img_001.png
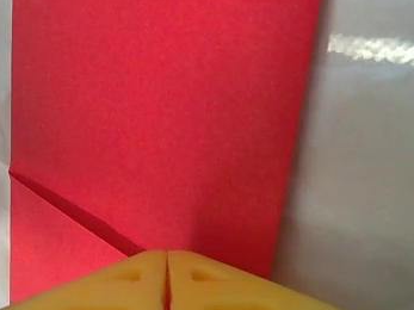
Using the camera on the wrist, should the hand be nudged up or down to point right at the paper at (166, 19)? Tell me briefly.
Up, as the camera sees it.
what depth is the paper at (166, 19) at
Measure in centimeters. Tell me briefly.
About 10.0 centimetres from the camera.
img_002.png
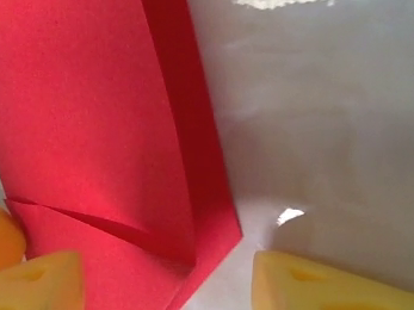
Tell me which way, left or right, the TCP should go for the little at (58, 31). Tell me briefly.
For the little at (58, 31), it's left.
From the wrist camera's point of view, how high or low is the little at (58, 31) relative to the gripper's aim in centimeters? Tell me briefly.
Jog 4.0 centimetres up.
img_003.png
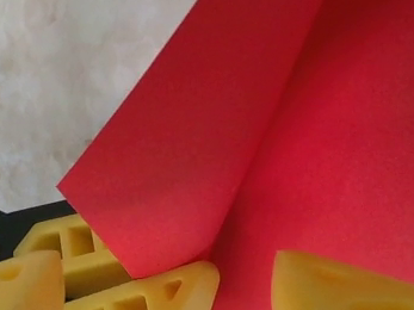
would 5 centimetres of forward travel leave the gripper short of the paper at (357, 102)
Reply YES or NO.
NO.
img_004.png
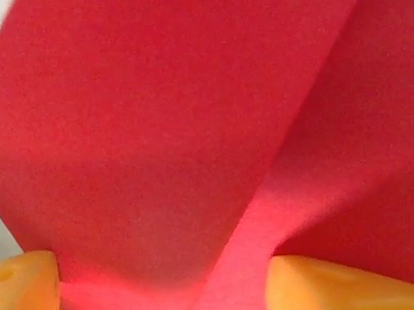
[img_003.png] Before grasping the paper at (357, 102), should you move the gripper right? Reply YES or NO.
YES.
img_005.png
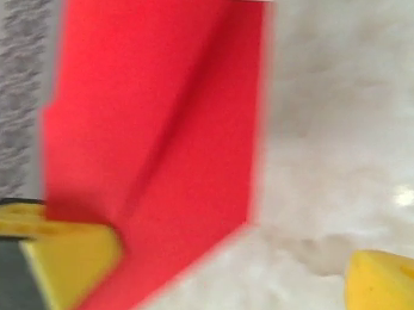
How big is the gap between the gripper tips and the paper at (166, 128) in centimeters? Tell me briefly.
Approximately 9.7 centimetres.
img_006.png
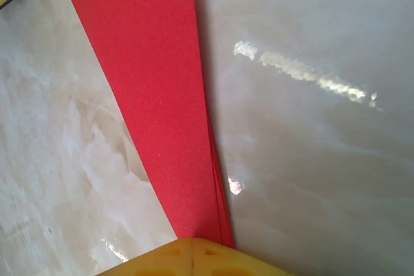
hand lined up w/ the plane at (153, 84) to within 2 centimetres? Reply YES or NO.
NO.
